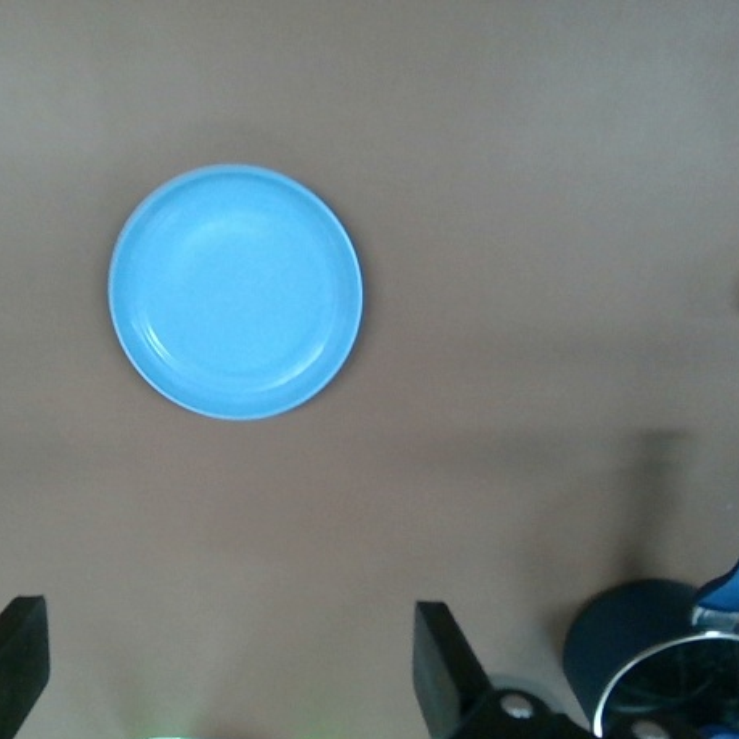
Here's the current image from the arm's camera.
1. remaining fingertip advance to the blue plate located at <235, 285> in inches? Round it. Tell me briefly.
I'd say 14in.
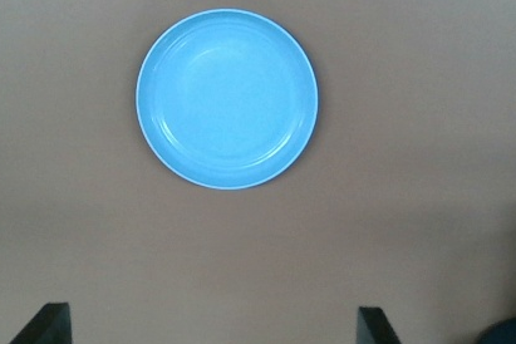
2. remaining fingertip advance to the blue plate located at <226, 89> in inches? Round it. Tell me briefly.
I'd say 15in.
